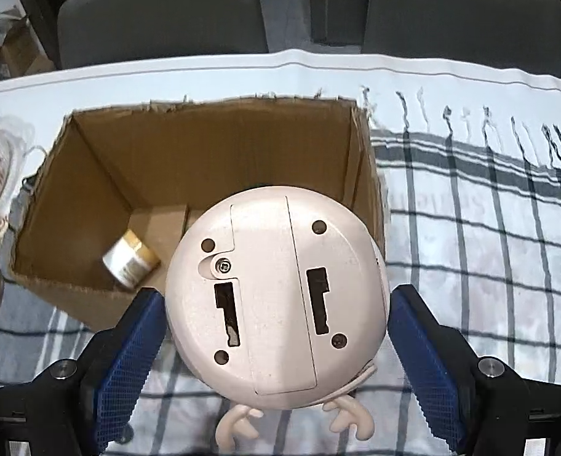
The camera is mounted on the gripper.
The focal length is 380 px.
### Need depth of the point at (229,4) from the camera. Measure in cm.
47.9 centimeters

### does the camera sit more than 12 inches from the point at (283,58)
yes

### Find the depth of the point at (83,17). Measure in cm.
49.8 centimeters

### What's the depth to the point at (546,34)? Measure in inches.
18.2 inches

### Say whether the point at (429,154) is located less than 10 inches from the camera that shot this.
no

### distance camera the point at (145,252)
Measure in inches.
12.7 inches

